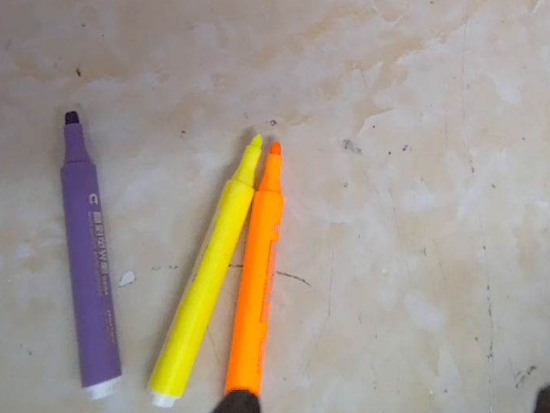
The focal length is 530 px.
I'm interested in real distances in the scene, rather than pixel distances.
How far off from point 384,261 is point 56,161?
0.554 feet

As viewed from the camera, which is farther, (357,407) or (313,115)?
(313,115)

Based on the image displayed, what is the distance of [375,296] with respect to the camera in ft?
0.930

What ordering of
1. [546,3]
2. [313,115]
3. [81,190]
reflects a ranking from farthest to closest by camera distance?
1. [546,3]
2. [313,115]
3. [81,190]

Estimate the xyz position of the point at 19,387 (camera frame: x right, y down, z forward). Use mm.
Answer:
(-104, 69, 272)

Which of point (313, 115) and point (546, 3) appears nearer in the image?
point (313, 115)

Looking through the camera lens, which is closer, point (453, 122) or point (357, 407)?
point (357, 407)

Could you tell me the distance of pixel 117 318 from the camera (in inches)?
10.92

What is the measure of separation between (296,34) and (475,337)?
18.7 cm

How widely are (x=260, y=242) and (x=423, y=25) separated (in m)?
0.158

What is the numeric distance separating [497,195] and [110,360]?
0.211m

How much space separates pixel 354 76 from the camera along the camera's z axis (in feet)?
0.986

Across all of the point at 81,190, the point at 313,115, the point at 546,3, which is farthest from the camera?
the point at 546,3

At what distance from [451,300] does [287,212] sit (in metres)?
0.100

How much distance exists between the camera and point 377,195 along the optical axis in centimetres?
29.1

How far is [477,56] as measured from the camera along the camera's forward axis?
1.007 feet

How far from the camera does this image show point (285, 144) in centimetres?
29.2

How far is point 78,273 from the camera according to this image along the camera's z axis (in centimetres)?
26.8

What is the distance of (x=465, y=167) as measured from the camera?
0.972ft

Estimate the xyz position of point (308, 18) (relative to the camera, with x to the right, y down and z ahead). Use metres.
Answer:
(0.021, -0.104, 0.304)

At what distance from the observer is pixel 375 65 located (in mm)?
302

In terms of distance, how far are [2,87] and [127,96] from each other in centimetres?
5.6

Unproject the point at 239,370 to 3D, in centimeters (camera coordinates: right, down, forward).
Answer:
(-1.2, 6.8, 26.6)
